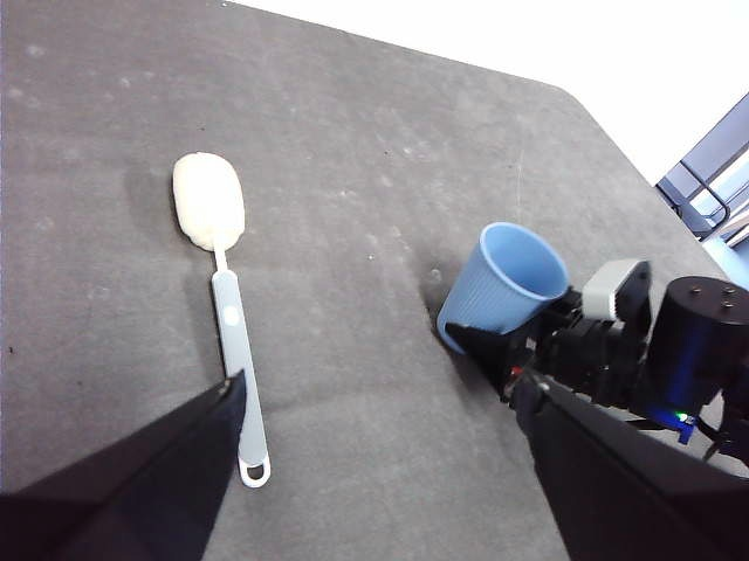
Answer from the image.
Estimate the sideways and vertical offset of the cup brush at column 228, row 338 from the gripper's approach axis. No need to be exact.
11 cm to the left, 10 cm down.
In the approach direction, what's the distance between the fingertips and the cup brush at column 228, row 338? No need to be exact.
23 cm.
